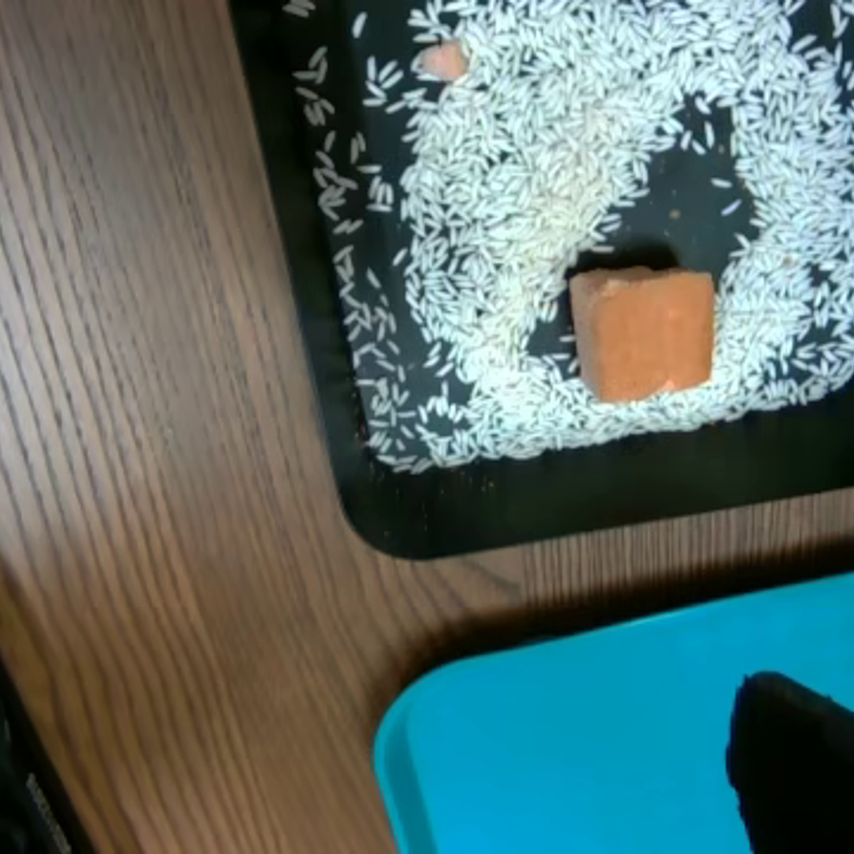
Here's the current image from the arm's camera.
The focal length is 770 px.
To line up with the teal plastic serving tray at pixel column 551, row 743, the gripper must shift right.
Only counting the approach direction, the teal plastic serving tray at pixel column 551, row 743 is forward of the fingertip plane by 16 cm.
